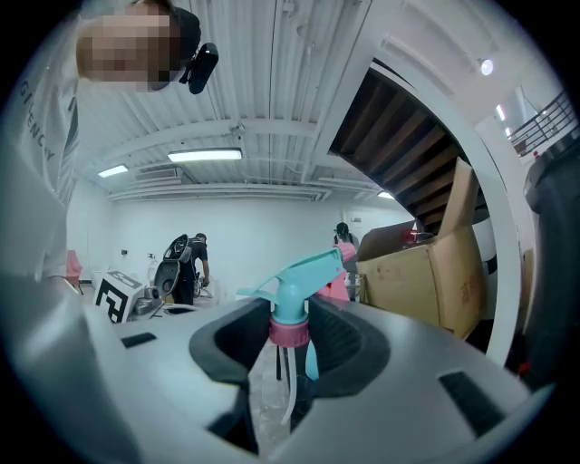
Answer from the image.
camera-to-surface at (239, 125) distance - 1.27 m
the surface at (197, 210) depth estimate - 2.69 m
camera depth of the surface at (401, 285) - 0.43 m
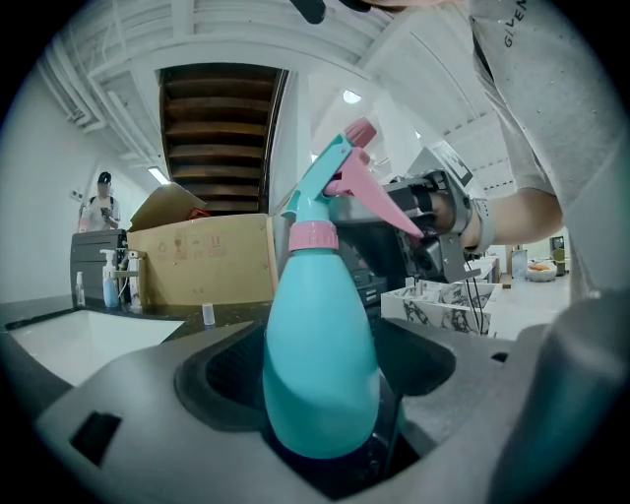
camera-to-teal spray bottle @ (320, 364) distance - 0.06 m
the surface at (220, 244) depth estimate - 0.39 m
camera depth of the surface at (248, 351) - 0.06 m
